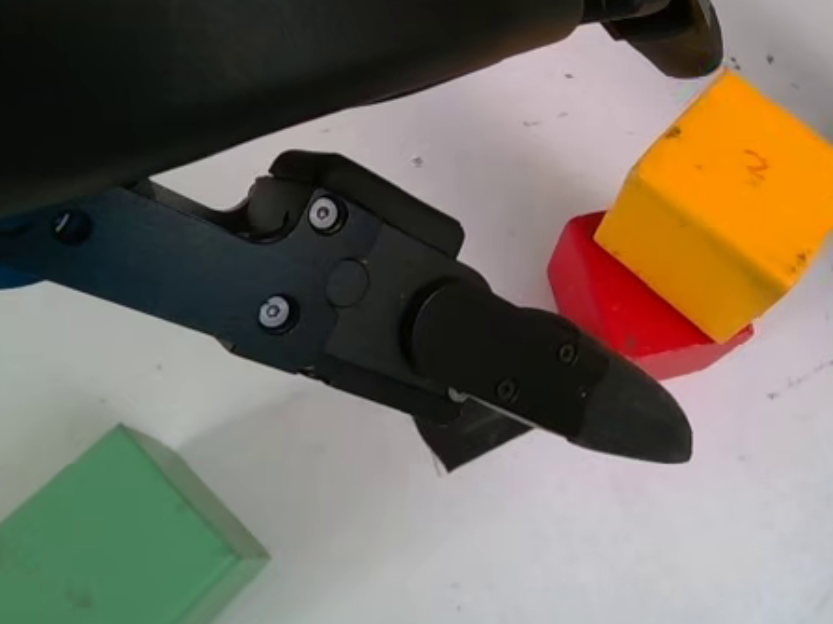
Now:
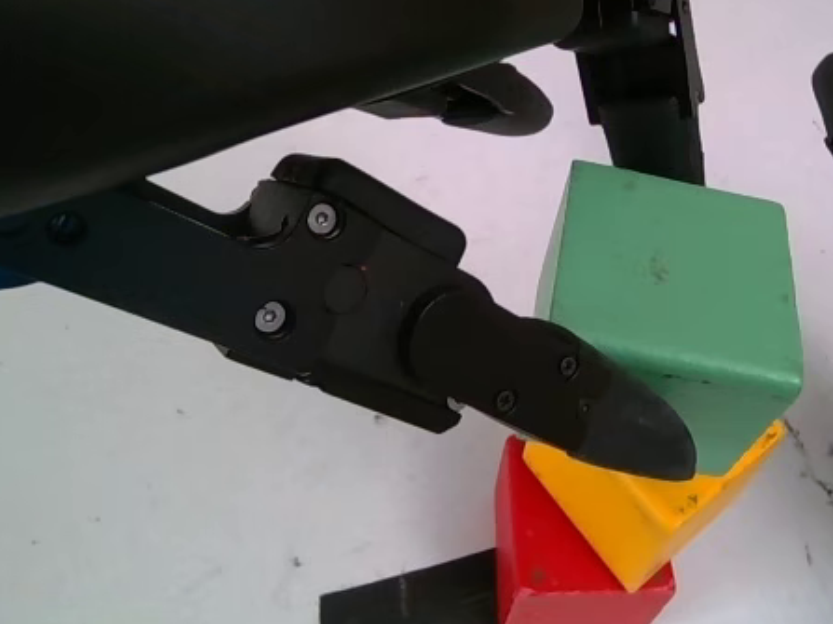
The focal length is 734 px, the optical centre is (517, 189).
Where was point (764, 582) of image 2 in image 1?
[802, 305]
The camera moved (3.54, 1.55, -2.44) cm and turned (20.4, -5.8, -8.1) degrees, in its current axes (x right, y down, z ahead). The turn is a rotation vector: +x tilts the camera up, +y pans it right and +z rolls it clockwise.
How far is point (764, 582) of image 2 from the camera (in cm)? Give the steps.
Same point in image 1: (802, 305)
Lens distortion: small
Without the rotation = (802, 305) rotated by (-20.4, 5.8, 8.1) degrees = (898, 672)
Disparity in x = 898 − 764 = 134 px
Pixels from centre = 898 − 517 = 381 px
Depth = (focal length × move right − pixels from centre × move ahead) ÷ disparity = (734 × 3.54 − 381 × (-2.44)) ÷ 134 = (2598.36 − (-929.64)) ÷ 134 = 3528 ÷ 134 = 26.3 cm
